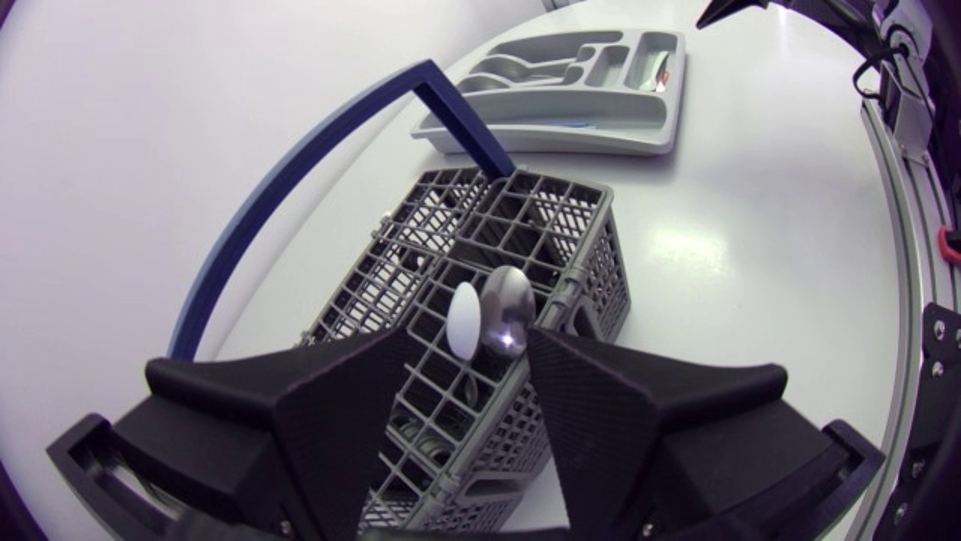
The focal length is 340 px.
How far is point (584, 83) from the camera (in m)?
0.364
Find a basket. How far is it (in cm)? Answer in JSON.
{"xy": [436, 436], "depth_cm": 12.8}
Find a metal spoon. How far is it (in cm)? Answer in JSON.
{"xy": [505, 298], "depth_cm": 12.4}
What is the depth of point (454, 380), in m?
0.134
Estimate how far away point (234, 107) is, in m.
0.505
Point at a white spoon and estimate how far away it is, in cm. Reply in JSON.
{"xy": [464, 319], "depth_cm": 12.8}
